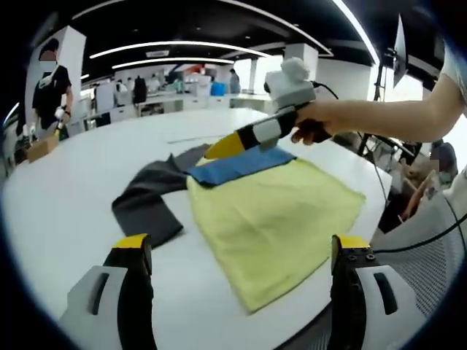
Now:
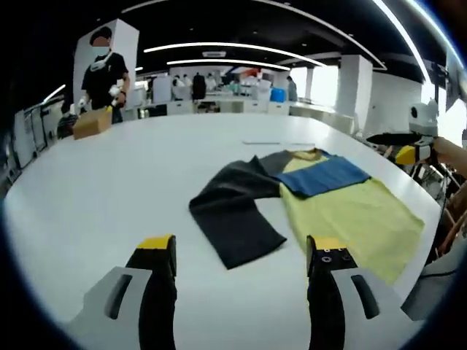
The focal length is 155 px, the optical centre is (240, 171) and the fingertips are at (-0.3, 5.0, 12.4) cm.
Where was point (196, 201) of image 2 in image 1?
[117, 202]
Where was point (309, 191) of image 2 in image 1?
[216, 180]
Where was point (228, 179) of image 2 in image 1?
[143, 178]
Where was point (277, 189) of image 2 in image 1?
[185, 182]
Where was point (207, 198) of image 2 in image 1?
[125, 198]
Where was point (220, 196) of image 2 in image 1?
[135, 195]
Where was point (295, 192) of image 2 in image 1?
[201, 182]
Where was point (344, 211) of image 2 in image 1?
[254, 195]
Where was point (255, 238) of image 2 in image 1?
[159, 227]
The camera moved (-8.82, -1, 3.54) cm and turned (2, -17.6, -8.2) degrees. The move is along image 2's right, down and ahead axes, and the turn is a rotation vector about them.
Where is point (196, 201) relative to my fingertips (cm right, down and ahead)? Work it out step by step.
Match in image 1: (117, 202)
Lens distortion: too large to triangulate
Depth by eye ~ 23.7 cm
Right of the camera ~ -6.9 cm
Down from the camera ~ 4.8 cm
Offset = (right, down, depth) - fingertips = (-6.9, 4.8, 23.7) - (-0.3, 5.0, 12.4) = (-6.6, -0.2, 11.3) cm
Between the fingers? no
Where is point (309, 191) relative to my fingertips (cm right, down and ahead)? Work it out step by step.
Match in image 1: (216, 180)
Lens distortion: too large to triangulate
Depth by eye ~ 28.3 cm
Right of the camera ~ 13.6 cm
Down from the camera ~ 3.9 cm
Offset = (right, down, depth) - fingertips = (13.6, 3.9, 28.3) - (-0.3, 5.0, 12.4) = (13.9, -1.1, 15.9) cm
Between the fingers? no
